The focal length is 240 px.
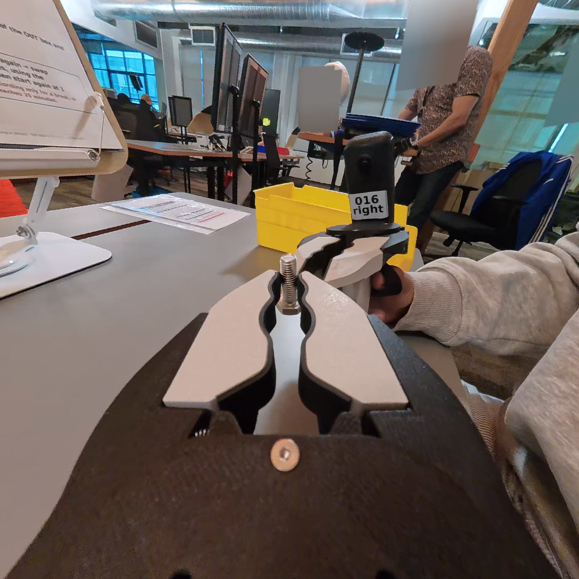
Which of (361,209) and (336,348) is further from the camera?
(361,209)

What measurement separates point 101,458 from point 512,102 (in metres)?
6.594

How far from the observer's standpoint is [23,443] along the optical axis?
0.154m

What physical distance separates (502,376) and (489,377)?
9.7 centimetres

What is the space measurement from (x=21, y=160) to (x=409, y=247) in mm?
472

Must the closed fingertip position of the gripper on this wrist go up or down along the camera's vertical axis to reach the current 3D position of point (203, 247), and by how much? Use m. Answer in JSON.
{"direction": "up", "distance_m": 0.069}

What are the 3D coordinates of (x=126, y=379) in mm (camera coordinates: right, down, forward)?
(-135, 75, 201)

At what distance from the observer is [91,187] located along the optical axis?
3434 millimetres

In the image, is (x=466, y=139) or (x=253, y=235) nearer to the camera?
(x=253, y=235)

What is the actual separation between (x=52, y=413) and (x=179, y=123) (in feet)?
12.578

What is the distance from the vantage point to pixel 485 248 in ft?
11.640

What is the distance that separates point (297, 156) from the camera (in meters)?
4.395

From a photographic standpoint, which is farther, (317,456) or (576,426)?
(576,426)

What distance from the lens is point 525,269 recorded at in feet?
0.919

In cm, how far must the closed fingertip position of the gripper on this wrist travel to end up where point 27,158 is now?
29.1

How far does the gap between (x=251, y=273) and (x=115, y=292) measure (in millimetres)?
180

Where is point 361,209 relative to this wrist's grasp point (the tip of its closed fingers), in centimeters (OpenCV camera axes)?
(7.9, -7.7, 11.9)

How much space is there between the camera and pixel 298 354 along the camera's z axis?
252 mm

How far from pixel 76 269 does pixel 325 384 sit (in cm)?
39.2

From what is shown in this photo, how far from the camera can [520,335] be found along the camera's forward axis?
28.3cm

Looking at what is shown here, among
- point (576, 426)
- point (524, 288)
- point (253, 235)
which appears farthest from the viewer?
point (253, 235)

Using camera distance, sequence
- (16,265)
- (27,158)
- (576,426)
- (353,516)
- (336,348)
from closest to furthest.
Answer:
(353,516)
(336,348)
(576,426)
(27,158)
(16,265)

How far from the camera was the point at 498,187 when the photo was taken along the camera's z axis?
2.031 m

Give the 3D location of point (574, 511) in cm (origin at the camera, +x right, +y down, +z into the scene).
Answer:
(17.5, 13.6, 14.9)

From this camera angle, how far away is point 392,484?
0.046 m

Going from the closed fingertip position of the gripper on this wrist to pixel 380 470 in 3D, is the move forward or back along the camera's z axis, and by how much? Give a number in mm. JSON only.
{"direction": "back", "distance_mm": 97}

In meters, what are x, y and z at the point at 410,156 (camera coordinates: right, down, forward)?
(0.725, -0.801, 1.458)
